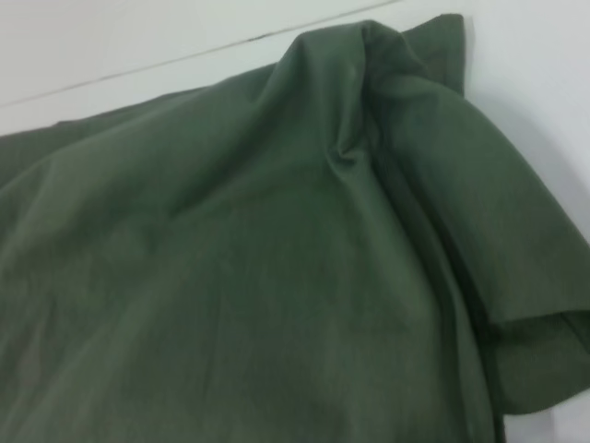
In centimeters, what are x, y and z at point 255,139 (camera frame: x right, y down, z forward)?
(-2.1, -4.0, 26.8)

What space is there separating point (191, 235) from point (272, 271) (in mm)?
55

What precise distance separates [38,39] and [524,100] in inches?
13.63

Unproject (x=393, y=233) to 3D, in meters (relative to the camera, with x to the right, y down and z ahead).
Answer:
(0.038, 0.005, 0.232)

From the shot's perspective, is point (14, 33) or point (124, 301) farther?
point (14, 33)

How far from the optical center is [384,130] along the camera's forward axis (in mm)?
255

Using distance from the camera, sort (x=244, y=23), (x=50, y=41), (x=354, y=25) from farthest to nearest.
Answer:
(x=50, y=41) → (x=244, y=23) → (x=354, y=25)

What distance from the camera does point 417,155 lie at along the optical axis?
0.793 feet

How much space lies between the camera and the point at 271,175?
27.3 centimetres

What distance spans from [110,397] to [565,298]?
201 millimetres

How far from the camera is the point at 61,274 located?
1.024 feet

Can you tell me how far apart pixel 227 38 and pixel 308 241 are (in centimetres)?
15.2

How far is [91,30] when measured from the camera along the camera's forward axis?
393 millimetres

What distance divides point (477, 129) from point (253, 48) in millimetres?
150

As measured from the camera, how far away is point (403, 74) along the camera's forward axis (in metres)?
0.254

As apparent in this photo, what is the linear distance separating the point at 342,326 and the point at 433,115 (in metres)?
0.098

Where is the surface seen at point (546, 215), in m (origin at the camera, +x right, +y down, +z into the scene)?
(0.090, -0.003, 0.206)

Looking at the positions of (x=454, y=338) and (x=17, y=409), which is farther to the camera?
(x=17, y=409)

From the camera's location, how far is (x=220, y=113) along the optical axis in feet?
0.891

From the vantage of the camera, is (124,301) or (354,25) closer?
(354,25)

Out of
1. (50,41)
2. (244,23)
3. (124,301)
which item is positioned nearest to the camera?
(124,301)

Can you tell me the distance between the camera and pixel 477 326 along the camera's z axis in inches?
8.32

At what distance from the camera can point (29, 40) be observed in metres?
0.419
